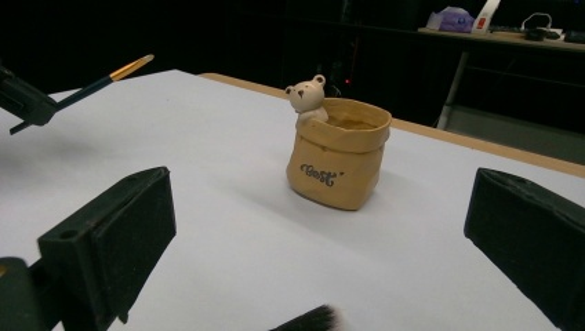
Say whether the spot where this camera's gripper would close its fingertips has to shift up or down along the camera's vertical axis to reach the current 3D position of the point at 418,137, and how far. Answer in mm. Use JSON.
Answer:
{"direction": "up", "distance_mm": 45}

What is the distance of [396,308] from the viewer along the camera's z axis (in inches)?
7.10

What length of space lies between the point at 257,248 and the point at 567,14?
1.71 m

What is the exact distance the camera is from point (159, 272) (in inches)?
7.78

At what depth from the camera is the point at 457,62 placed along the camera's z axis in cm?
147.7

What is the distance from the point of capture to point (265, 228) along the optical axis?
0.779 feet

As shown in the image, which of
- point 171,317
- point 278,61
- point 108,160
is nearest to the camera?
point 171,317

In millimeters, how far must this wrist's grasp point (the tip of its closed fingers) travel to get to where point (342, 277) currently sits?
113

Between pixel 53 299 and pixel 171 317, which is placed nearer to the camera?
pixel 53 299

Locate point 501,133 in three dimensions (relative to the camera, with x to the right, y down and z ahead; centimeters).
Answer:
(103.7, -15.9, 146.9)

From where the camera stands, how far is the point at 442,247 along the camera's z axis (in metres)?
0.23

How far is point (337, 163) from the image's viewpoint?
0.24 meters

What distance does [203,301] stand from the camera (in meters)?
0.18

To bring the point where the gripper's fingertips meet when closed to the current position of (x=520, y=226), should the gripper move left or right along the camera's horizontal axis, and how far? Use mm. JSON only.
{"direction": "right", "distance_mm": 47}

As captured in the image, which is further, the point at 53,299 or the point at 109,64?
the point at 109,64

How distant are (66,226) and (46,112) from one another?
287 mm

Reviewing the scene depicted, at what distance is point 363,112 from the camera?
0.27 metres

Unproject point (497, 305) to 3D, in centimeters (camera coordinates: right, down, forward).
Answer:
(12.8, 8.7, 18.5)

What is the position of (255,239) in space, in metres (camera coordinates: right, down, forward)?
(-0.027, 0.056, 0.227)

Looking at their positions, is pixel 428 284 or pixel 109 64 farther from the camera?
pixel 109 64

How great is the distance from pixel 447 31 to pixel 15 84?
1.22 meters

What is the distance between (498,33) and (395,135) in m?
1.04

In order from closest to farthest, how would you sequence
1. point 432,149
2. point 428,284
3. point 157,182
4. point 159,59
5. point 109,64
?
point 157,182 < point 428,284 < point 432,149 < point 109,64 < point 159,59

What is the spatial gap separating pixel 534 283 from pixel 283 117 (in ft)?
1.30

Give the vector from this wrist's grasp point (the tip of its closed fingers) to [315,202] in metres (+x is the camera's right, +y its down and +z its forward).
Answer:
(0.013, 0.026, 0.157)

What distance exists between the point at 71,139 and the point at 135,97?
16.4 centimetres

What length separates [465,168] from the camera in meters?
0.33
